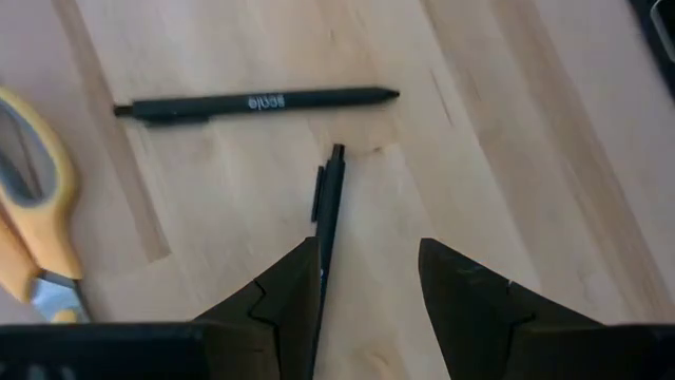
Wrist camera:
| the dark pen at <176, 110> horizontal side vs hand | left |
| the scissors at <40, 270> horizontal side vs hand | left |
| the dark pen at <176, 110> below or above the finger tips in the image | above |
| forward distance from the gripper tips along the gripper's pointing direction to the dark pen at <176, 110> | 7cm |
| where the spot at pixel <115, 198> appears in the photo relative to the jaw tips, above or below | above |
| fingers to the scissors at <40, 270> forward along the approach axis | 4cm |
